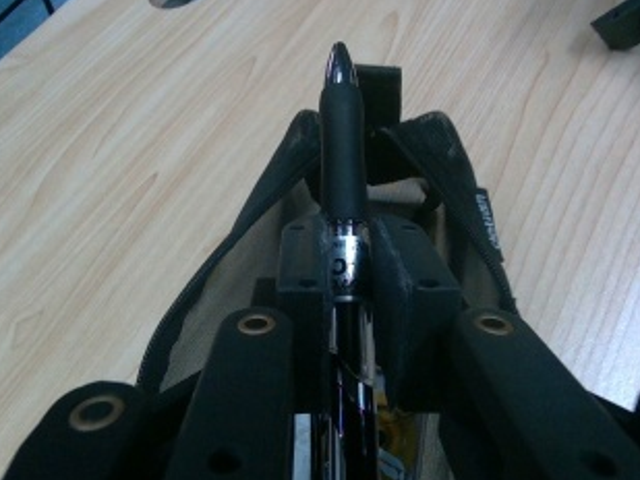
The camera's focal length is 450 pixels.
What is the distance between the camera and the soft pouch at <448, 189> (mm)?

124mm from the camera.

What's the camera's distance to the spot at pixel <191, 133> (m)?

About 0.261m.

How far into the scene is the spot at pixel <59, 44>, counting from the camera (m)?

Looks like 0.323m.

